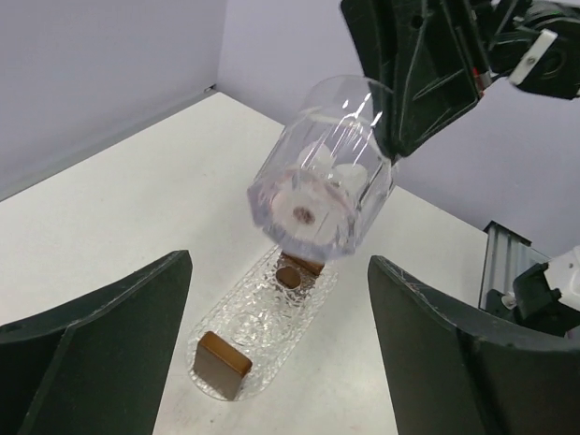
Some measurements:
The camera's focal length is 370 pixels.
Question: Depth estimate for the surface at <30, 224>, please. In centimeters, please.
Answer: 51 cm

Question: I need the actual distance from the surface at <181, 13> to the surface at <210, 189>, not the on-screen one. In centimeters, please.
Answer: 35 cm

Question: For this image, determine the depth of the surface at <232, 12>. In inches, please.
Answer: 32 in

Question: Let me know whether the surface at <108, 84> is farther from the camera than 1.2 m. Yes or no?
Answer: No

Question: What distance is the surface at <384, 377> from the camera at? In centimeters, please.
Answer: 49 cm

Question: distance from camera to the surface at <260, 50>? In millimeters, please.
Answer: 833 mm

